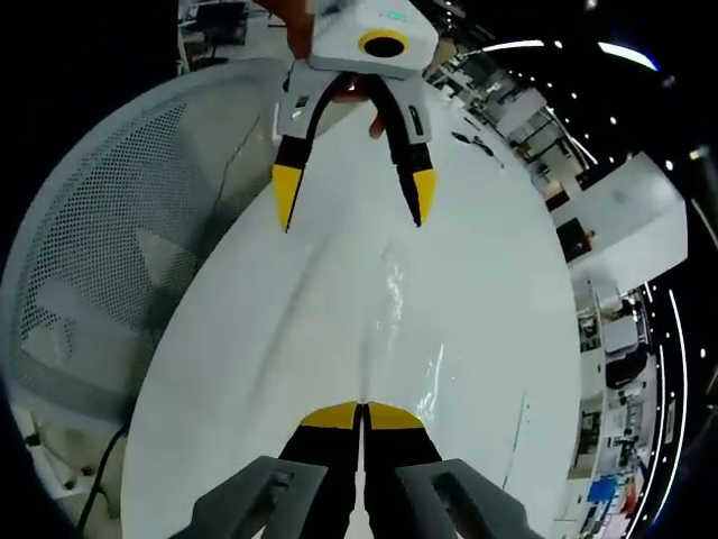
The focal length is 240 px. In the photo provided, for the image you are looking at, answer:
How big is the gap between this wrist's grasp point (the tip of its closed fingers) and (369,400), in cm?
12.8

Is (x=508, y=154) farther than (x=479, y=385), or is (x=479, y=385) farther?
(x=508, y=154)

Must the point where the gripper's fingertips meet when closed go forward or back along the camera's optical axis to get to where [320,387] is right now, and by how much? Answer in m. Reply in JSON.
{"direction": "forward", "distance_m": 0.091}

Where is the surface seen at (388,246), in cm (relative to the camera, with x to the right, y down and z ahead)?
(4.0, -5.8, 32.3)

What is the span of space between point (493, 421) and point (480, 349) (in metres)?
0.133

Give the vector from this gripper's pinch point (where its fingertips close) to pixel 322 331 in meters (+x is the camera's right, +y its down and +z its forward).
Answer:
(-0.050, -0.010, 0.113)

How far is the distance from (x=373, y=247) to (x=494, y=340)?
0.274 metres

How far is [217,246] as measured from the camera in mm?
216

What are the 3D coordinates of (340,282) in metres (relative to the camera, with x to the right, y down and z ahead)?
(-0.023, -0.007, 0.270)

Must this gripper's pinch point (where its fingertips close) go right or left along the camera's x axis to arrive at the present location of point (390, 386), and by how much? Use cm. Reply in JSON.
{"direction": "right", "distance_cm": 2.4}

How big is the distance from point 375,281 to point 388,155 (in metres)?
0.286

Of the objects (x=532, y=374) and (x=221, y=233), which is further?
(x=532, y=374)

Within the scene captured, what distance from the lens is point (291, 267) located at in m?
0.249

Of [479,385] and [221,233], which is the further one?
[479,385]

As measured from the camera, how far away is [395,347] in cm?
27.4

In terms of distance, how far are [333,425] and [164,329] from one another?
0.212 meters

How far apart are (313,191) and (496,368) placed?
0.411m

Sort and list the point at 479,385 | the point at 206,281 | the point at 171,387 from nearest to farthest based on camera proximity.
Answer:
the point at 171,387 < the point at 206,281 < the point at 479,385

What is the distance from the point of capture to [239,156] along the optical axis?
0.775ft

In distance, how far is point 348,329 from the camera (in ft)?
0.836

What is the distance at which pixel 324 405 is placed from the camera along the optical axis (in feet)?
0.703

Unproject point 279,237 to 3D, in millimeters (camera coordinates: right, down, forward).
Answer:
(-91, -58, 254)

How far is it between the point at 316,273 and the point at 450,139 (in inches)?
27.78

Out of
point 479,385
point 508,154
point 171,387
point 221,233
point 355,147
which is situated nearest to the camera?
point 171,387

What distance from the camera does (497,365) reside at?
0.353m

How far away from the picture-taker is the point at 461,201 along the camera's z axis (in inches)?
18.92

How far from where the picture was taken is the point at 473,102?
3.737 m
